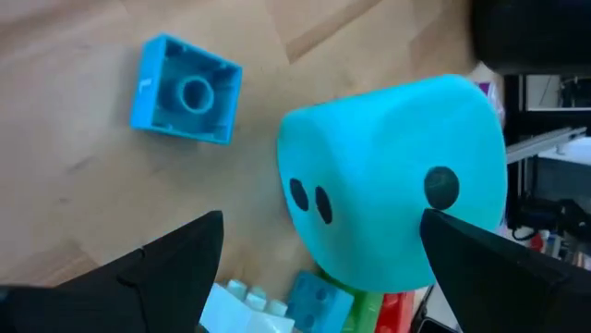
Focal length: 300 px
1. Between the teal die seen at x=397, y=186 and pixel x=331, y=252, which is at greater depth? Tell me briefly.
The farther one is pixel x=331, y=252.
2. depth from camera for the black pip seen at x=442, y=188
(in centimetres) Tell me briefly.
About 11.4 centimetres from the camera.
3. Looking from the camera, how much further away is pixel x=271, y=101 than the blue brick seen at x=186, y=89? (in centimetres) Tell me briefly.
About 5.2 centimetres.
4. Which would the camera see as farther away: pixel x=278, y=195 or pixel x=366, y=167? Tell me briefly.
Pixel x=278, y=195 is the farther one.
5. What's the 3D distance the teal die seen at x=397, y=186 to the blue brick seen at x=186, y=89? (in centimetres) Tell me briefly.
About 8.3 centimetres, straight-line.
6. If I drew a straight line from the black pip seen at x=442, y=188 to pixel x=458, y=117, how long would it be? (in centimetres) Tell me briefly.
They're about 2.8 centimetres apart.
